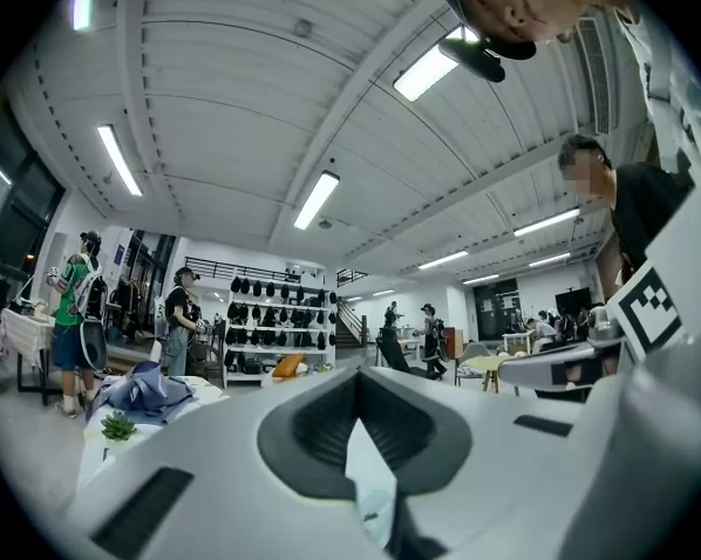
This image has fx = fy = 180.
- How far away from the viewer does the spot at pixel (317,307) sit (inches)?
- 132 in
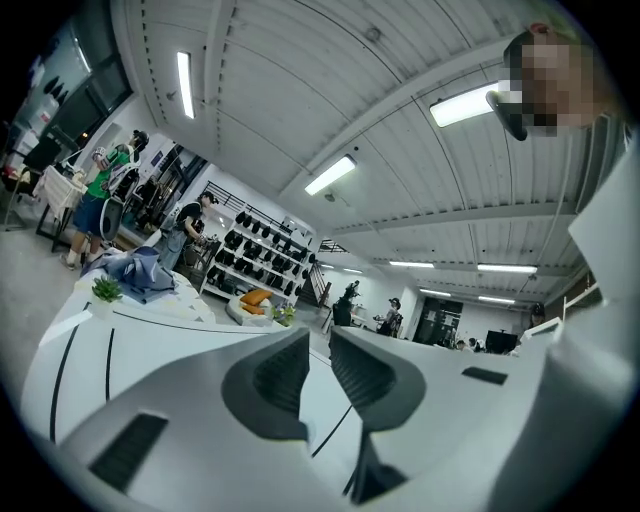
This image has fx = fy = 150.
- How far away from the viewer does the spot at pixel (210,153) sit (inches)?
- 104 in
